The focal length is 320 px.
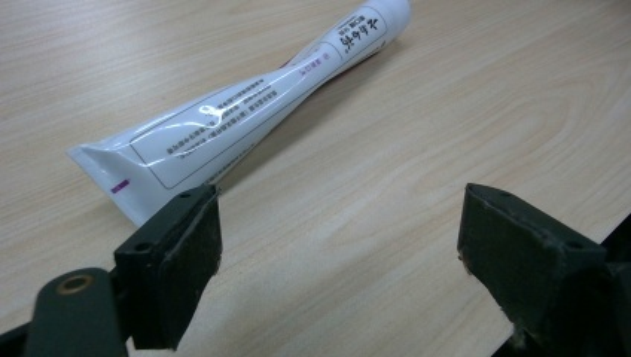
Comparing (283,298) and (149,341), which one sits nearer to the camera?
(149,341)

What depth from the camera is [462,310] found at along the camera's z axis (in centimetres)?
12.5

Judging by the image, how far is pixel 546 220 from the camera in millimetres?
70

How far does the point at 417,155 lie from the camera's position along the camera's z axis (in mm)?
165

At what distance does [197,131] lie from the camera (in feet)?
0.429

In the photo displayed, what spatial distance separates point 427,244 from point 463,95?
4.08 inches

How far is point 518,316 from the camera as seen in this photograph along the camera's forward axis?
0.236 ft

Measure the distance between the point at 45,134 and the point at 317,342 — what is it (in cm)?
16.0

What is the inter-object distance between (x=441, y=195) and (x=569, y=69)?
5.98 inches

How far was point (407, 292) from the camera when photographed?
12.7cm

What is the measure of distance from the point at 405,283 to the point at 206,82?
148 mm

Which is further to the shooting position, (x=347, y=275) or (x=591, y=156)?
(x=591, y=156)

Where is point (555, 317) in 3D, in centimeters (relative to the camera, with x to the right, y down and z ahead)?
(4.7, 2.7, 6.3)

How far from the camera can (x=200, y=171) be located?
0.430ft

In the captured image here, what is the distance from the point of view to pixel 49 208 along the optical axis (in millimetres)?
135

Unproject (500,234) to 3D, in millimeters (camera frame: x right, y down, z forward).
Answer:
(44, 13, 77)

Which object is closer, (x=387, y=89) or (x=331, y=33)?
(x=331, y=33)
